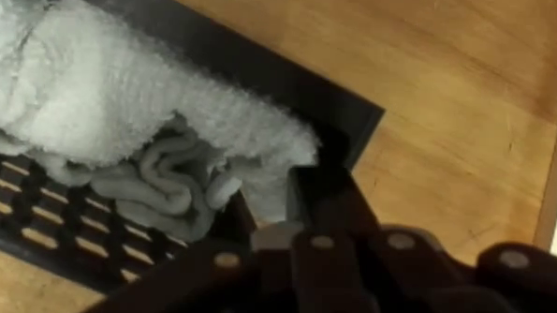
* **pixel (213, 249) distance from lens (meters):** 0.12
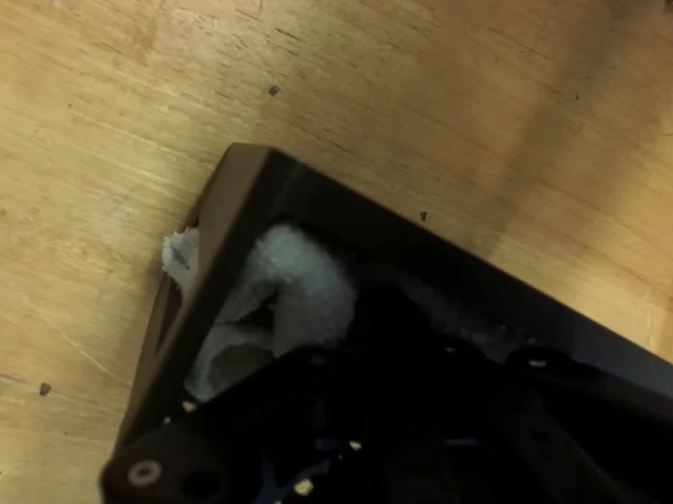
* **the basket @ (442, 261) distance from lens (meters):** 0.12
